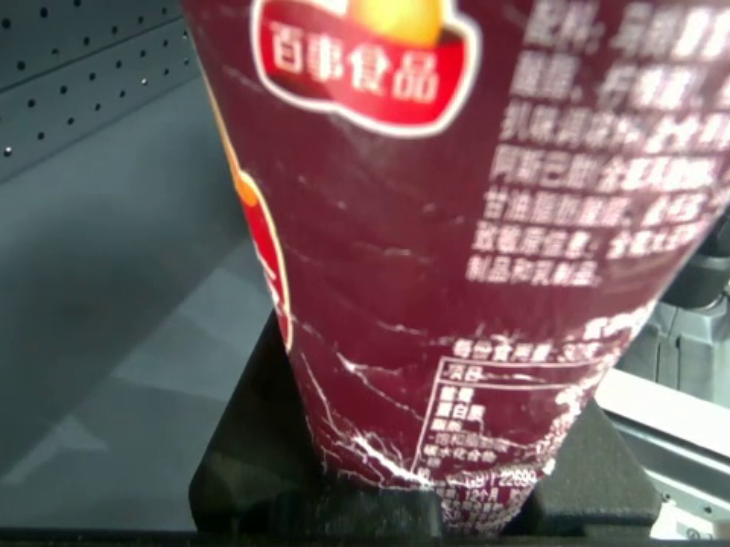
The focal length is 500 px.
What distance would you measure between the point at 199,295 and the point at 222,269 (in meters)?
0.025

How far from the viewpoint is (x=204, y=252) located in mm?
312

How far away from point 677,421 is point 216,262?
0.400 m

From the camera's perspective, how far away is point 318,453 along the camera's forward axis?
0.070 m

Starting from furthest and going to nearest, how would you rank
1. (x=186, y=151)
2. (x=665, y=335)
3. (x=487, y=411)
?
(x=665, y=335) → (x=186, y=151) → (x=487, y=411)

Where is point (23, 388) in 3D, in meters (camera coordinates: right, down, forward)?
(-0.160, 0.054, 0.227)

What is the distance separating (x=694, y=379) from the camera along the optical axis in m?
0.459

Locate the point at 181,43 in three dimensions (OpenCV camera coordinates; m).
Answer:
(-0.148, -0.186, 0.400)

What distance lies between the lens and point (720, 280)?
0.476 meters

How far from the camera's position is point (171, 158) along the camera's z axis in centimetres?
36.1

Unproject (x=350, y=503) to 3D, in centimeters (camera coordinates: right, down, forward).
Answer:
(-0.2, 3.1, 6.5)

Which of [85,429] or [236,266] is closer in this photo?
[85,429]

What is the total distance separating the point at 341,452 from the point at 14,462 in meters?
0.209

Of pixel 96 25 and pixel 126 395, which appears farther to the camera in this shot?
pixel 96 25

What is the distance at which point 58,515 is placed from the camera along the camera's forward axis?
19.5cm

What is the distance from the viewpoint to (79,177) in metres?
0.324

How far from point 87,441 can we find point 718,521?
45.2 centimetres

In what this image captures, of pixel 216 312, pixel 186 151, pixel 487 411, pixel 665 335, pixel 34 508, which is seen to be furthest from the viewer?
pixel 665 335

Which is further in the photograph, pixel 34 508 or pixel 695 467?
pixel 695 467

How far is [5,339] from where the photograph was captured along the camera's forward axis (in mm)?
240

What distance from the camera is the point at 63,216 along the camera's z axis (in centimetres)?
29.9

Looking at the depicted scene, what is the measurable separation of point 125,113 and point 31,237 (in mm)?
136

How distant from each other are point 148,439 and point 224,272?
112 mm
